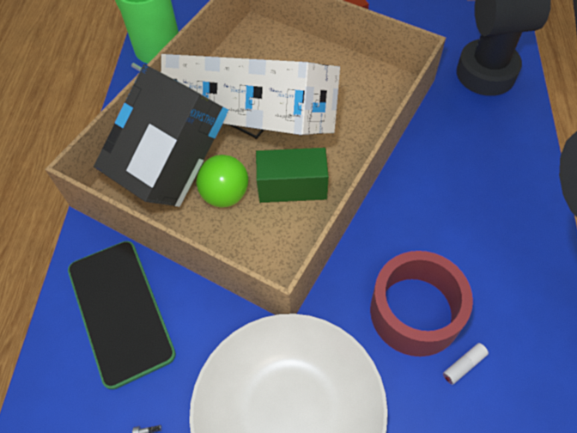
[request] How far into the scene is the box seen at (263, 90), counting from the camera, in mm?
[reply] 585 mm
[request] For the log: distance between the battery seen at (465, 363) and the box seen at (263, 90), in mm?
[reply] 346 mm
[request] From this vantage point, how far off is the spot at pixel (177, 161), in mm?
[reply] 585 mm
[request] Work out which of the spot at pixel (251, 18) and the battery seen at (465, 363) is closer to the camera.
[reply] the battery seen at (465, 363)
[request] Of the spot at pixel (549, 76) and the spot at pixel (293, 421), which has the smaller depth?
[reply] the spot at pixel (293, 421)
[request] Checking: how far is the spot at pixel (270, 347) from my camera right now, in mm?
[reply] 560 mm
